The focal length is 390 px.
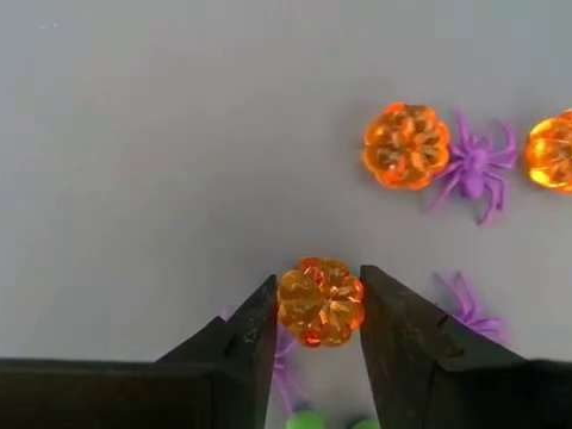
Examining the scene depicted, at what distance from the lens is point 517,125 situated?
0.118 m

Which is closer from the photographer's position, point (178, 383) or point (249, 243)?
point (178, 383)

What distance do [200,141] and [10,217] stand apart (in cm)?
5.4

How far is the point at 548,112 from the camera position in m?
0.119

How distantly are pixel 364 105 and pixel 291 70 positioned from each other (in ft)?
0.074

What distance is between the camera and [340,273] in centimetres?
9.8

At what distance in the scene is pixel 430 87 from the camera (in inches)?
4.44

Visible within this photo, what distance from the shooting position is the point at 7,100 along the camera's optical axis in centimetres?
9.6

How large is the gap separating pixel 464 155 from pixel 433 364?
0.236ft

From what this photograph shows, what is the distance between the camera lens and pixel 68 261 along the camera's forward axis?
0.100 metres

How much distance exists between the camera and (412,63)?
0.112 meters

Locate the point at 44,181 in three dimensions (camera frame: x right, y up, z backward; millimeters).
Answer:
(-64, 9, -98)

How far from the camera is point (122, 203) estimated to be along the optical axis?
10.2 centimetres

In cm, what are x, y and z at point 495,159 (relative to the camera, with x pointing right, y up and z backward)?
(6.1, 1.6, -11.5)

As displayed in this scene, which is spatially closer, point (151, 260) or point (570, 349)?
point (151, 260)

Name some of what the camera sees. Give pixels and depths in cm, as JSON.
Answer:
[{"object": "orange pumpkin", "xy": [321, 300], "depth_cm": 9.5}, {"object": "purple spider", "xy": [474, 165], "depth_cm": 11.2}]

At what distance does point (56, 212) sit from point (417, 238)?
3.98 inches

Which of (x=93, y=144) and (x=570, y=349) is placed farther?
(x=570, y=349)
